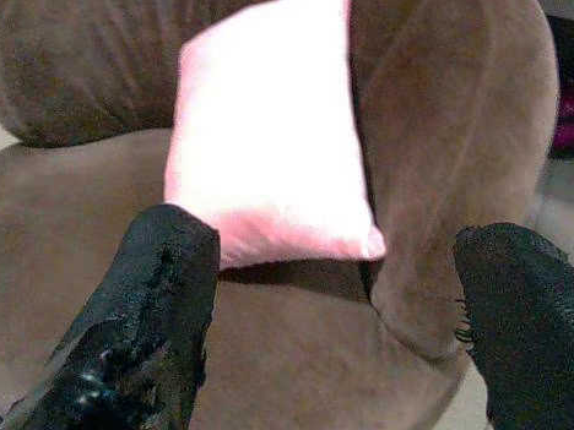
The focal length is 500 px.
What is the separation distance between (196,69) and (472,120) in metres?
0.381

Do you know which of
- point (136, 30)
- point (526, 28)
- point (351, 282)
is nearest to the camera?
point (526, 28)

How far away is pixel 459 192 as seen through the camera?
0.461 meters

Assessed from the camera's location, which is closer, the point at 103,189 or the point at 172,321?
the point at 172,321

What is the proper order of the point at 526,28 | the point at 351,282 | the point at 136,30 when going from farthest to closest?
1. the point at 136,30
2. the point at 351,282
3. the point at 526,28

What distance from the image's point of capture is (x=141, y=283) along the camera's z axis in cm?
7.0

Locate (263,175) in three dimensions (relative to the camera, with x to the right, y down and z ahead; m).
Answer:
(-0.026, -0.044, 0.553)

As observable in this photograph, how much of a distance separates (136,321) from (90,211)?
2.189ft

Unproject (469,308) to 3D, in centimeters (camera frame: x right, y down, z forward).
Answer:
(3.7, 1.9, 10.1)

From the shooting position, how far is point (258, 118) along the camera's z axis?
58.8cm

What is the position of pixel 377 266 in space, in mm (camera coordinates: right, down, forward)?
(99, 56, 545)

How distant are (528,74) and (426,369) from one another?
1.104ft

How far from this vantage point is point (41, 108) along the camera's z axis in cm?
78.8

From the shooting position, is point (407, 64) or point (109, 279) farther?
point (407, 64)

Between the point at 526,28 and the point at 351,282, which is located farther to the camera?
the point at 351,282

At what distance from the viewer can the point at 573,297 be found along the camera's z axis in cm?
6.9

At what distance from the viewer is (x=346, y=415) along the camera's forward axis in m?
0.519

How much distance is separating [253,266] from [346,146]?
0.613 ft

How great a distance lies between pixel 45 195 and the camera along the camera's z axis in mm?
715

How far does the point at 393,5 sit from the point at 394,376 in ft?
1.488

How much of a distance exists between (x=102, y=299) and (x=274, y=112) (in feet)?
1.761

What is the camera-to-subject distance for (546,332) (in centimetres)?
6.9

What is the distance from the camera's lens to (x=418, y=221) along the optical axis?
1.610 feet
